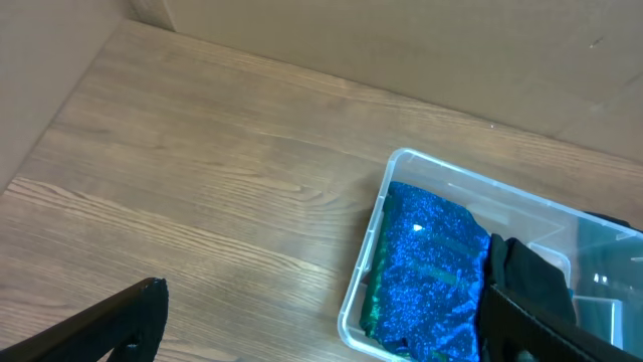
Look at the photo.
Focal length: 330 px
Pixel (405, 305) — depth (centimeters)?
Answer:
It's roughly 40.0 centimeters from the lens.
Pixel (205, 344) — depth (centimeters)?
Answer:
It's roughly 48.6 centimeters from the lens.
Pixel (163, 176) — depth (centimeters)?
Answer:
It's roughly 57.5 centimeters from the lens.
